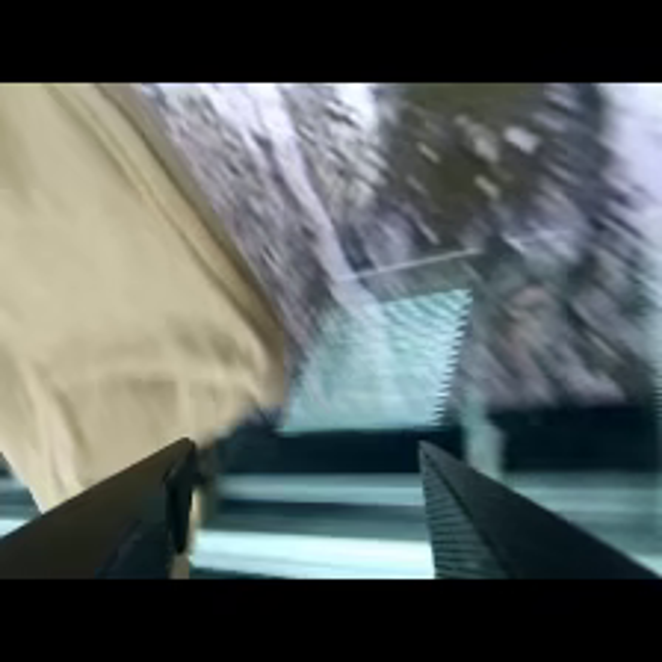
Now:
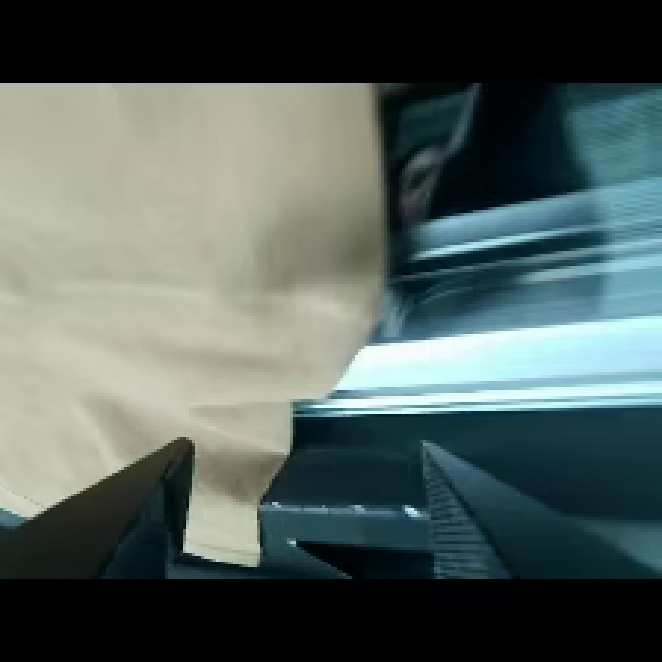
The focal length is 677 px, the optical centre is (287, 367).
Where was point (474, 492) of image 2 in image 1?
on the gripper
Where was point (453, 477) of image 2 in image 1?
on the gripper
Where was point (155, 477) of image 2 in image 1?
on the gripper
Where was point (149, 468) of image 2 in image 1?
on the gripper
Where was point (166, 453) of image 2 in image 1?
on the gripper
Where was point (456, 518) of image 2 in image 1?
on the gripper
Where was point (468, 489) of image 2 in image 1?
on the gripper
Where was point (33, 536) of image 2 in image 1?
on the gripper
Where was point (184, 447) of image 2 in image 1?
on the gripper
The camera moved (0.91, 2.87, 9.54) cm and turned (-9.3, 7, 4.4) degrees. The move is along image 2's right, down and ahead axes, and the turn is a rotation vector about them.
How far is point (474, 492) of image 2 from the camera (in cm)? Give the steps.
Same point in image 1: it moves with the camera, so can't triangulate
Depth ~ 13.4 cm
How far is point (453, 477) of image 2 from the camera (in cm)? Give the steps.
Same point in image 1: it moves with the camera, so can't triangulate
Depth ~ 14.2 cm
